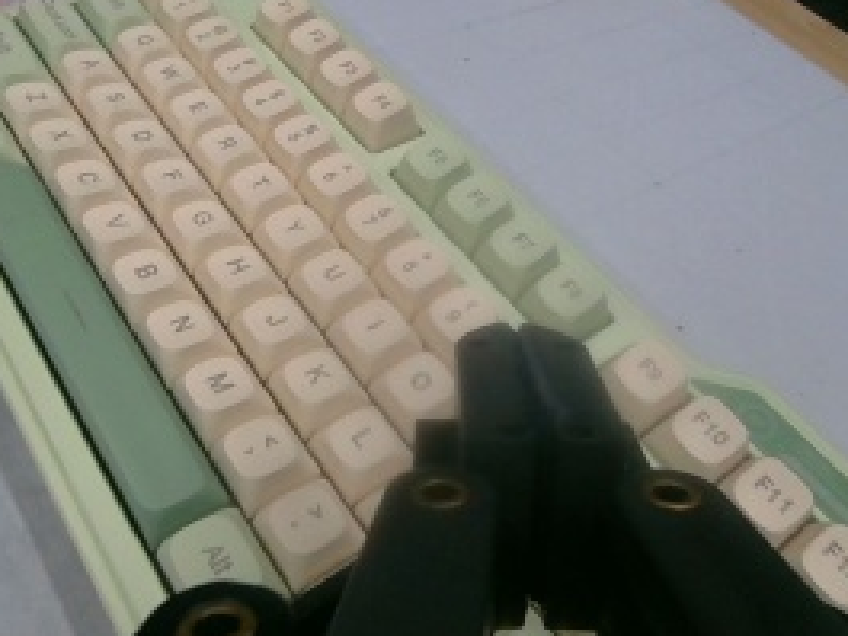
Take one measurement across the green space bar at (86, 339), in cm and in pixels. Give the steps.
Real size ≈ 1.7 cm
Edges: (52, 359), (121, 320)
Apparent size = √((121 - 52)² + (359 - 320)²) = 79 px
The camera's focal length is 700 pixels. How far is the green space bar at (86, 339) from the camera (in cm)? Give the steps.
Distance = focal length · real size / apparent size = 700 · 1.7 / 79 = 15.1 cm
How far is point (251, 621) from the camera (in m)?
0.060
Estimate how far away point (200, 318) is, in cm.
16.2
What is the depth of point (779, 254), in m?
0.259
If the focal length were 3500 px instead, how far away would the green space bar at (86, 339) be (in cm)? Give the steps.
Distance = focal length · real size / apparent size = 3500 · 1.7 / 79 = 75.3 cm
